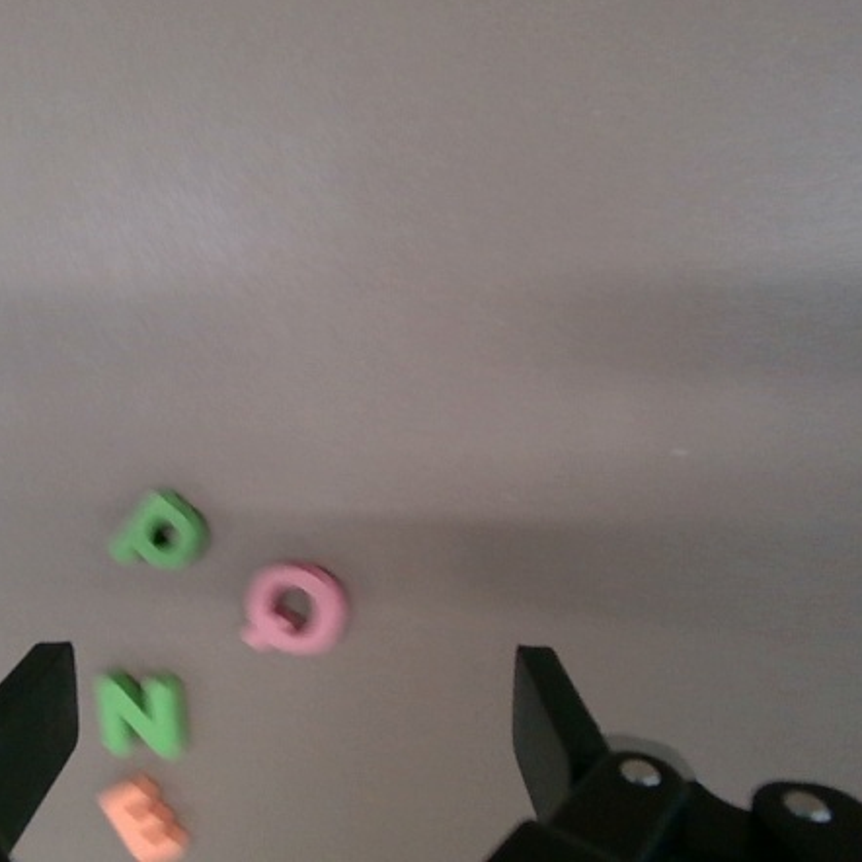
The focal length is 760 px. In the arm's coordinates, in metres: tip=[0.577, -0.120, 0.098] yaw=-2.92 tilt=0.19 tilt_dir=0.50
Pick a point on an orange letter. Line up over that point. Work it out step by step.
Orange letter: at (143, 820)
Where the gripper would land: (367, 537)
Error right in the image ≈ -0.089 m
Error up in the image ≈ -0.119 m
Image right, in the arm's axes = (cos(yaw), sin(yaw)) = (cos(-2.92), sin(-2.92)) = (-0.976, -0.220)
Image up, in the arm's axes = (-sin(yaw), cos(yaw)) = (0.220, -0.976)
Move = error right × image right + error up × image up = -0.089 × (-0.976, -0.220) + (-0.119) × (0.220, -0.976) = (0.061, 0.136) m
Goal = tip + move = (0.577, -0.120) + (0.061, 0.136) = (0.638, 0.016) m
Length of the move = √(0.061² + 0.136²) = 0.149 m
Lined up already (within 0.02 m)? 0.149 ≥ 0.02, so no
